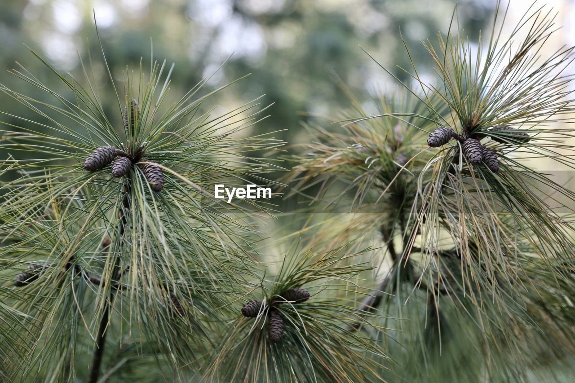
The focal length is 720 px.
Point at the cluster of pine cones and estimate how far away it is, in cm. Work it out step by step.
Pixel: (474, 143)
Edges: (427, 141), (526, 141)
Apparent size = 526 - 427 = 99 px
Physical size: about 6.1 cm
Distance = focal length * physical size / apparent size = 720 * 6.1 / 99 = 44.4 cm
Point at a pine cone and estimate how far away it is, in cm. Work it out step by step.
Pixel: (509, 135)
Edges: (491, 130), (530, 138)
Apparent size = sqrt((530 - 491)^2 + (138 - 130)^2) = 40 px
Physical size: about 2.5 cm
Distance = focal length * physical size / apparent size = 720 * 2.5 / 40 = 45.0 cm
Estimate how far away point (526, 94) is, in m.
0.464
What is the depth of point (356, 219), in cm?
57.2
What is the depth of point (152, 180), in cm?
41.2
